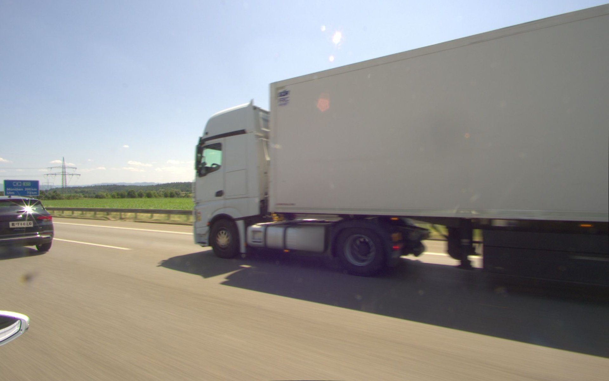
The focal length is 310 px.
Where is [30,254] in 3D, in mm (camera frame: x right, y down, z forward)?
(-7515, 1530, 8519)

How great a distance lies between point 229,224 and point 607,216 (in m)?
7.05

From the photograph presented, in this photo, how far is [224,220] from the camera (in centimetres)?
799

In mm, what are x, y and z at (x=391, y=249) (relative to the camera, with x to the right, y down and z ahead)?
(1660, 966, 5943)

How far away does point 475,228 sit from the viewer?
535 centimetres

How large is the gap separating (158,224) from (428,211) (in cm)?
1727

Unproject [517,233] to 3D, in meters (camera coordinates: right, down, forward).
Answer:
(3.46, 0.58, 5.06)

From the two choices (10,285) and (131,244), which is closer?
(10,285)

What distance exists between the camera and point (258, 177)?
24.2 feet

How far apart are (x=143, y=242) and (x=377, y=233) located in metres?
8.53

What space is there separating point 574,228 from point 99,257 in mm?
10024

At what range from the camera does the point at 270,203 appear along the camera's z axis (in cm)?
722

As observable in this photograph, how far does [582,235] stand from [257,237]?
5.96m

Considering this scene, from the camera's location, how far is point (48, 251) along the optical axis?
897 centimetres

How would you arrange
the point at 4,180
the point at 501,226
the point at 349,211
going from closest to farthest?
the point at 501,226
the point at 349,211
the point at 4,180

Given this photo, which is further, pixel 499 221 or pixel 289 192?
pixel 289 192

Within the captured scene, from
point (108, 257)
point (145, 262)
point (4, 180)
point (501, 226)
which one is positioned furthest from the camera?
point (4, 180)

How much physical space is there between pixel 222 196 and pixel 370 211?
4.05m

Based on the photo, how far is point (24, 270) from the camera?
21.9ft

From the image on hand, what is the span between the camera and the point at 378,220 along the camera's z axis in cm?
646

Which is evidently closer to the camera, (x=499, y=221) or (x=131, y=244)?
(x=499, y=221)

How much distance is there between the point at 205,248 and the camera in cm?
952

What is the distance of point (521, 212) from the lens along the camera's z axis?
15.4ft
